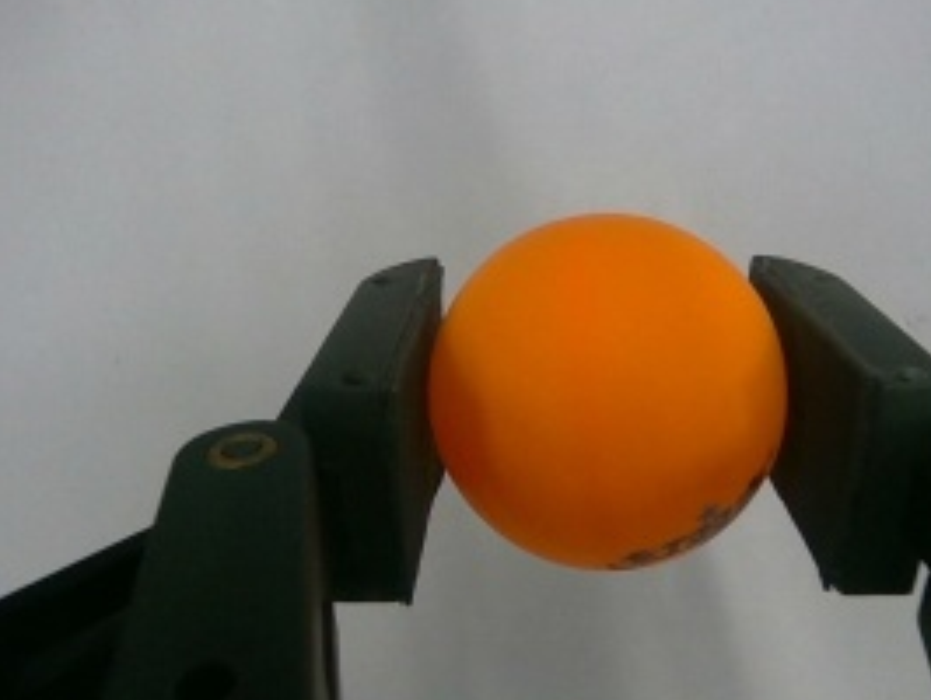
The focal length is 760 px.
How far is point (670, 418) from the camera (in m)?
0.080
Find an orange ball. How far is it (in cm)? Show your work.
Position in the image: (610, 393)
Edges: (483, 265), (732, 515)
Apparent size = √((732 - 483)² + (515 - 265)²) = 353 px
True size ≈ 4.1 cm
Depth = focal length × true size / apparent size = 760 × 4.1 / 353 = 8.8 cm
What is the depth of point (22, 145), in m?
0.194
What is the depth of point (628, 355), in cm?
8.1
